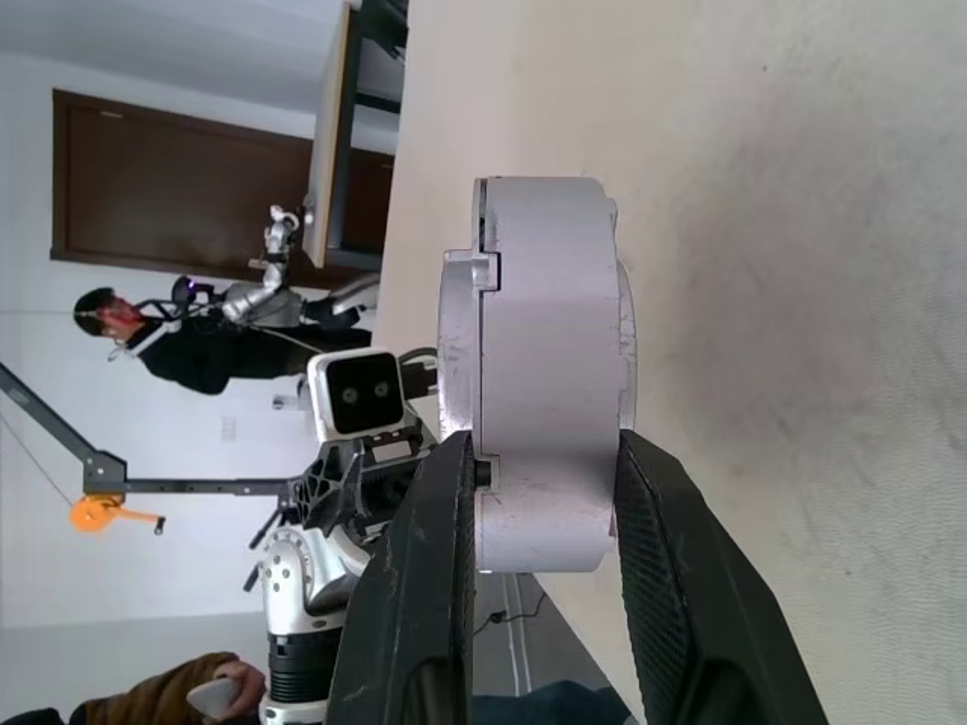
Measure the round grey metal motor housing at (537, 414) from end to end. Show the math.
Real span ~ 7.0 cm
Opposite edges: (537, 178), (537, 570)
Apparent span = 570 - 178 = 392 px
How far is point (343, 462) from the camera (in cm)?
27.6
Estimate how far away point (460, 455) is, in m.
0.088
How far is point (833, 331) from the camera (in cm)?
14.4
